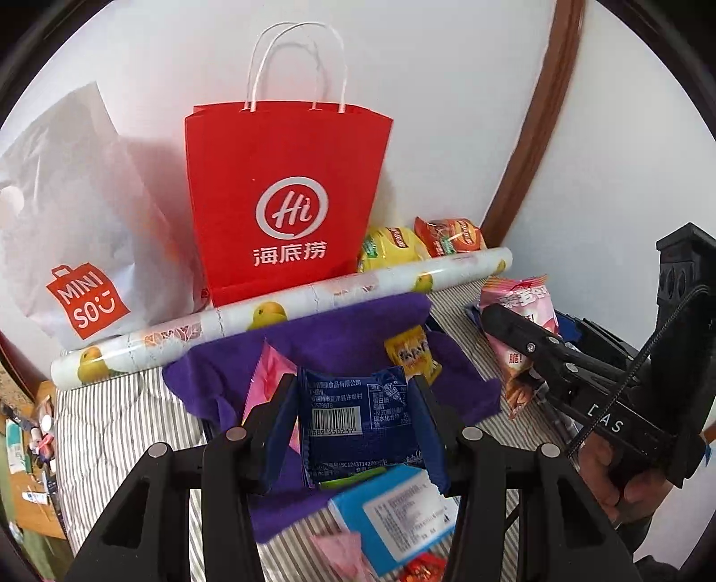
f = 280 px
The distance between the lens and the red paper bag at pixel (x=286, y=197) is 27.9 cm.
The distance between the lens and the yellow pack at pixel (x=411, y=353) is 32.7 cm.
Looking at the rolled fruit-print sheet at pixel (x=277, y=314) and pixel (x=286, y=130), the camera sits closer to pixel (x=286, y=130).
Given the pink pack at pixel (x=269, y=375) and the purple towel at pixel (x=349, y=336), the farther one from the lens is the purple towel.
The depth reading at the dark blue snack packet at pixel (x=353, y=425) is 10.5 cm.
